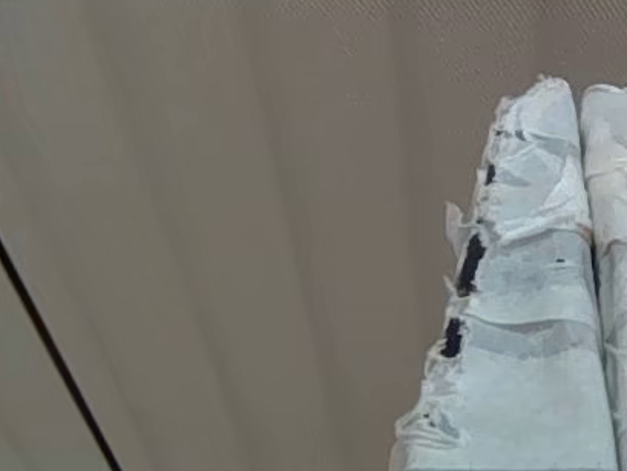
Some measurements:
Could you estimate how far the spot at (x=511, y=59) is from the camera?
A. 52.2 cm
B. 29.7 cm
B

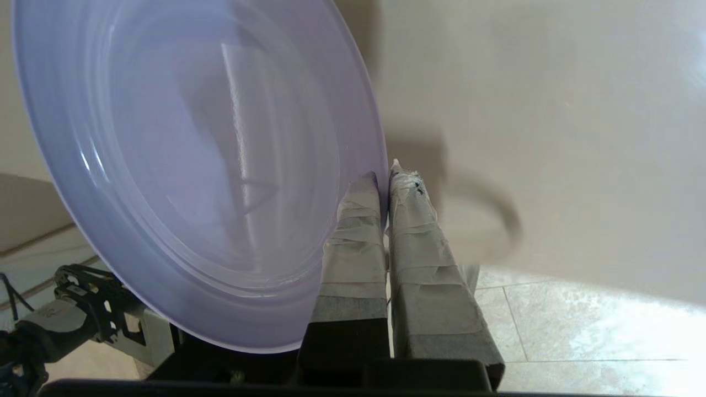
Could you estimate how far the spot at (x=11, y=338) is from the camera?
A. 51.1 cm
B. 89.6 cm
A

